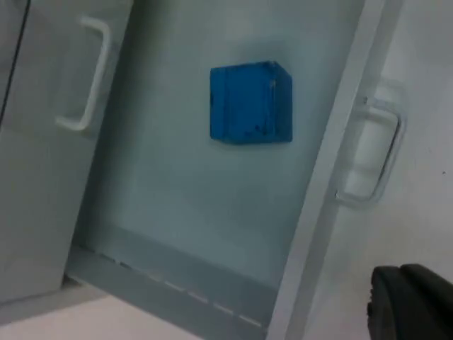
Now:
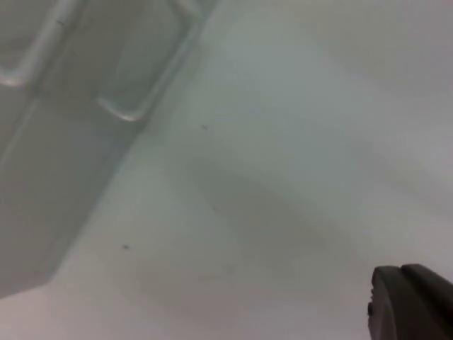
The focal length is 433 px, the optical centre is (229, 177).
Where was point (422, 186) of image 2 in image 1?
[363, 135]
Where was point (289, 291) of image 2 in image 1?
[293, 235]
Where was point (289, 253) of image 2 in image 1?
[288, 209]
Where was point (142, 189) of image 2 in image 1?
[184, 194]
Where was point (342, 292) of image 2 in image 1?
[329, 225]
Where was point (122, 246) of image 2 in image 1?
[179, 237]
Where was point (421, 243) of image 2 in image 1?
[372, 174]
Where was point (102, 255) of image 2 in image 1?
[167, 247]
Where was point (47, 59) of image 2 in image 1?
[102, 114]
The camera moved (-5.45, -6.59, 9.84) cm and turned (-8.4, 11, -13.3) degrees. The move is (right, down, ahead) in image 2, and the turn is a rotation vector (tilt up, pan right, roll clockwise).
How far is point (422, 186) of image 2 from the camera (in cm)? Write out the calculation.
Match in image 1: (363, 135)
Lens distortion: small
Corrected for the turn = (363, 135) rotated by (8.4, -11, 13.3) degrees = (291, 95)
Shift in x = 291 - 422 = -131 px
Pixels from centre = 291 - 229 = 62 px
Depth = (focal length * move right - pixels from centre * move ahead) / shift = (433 * (-5.45) - 62 * 9.84) / (-131) = (-2359.85 - 610.08) / (-131) = -2969.93 / (-131) = 22.7 cm
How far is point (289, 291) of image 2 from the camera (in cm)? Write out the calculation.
Match in image 1: (293, 235)
Lens distortion: small
Corrected for the turn = (293, 235) rotated by (8.4, -11, 13.3) degrees = (202, 175)
Shift in y = 175 - 291 = -116 px
Pixels from centre = 175 - 177 = -2 px
Depth = (focal length * move down - pixels from centre * move ahead) / shift = (433 * (-6.59) - (-2) * 9.84) / (-116) = (-2853.47 - (-19.68)) / (-116) = -2833.79 / (-116) = 24.4 cm
